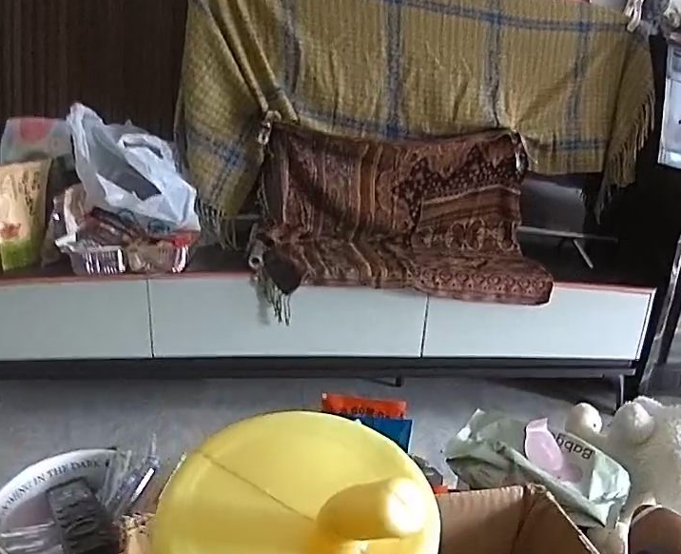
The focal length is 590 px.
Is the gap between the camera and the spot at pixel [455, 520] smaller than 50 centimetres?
Yes
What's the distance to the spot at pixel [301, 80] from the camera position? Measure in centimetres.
141.2 centimetres
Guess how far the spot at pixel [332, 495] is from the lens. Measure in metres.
0.077 metres
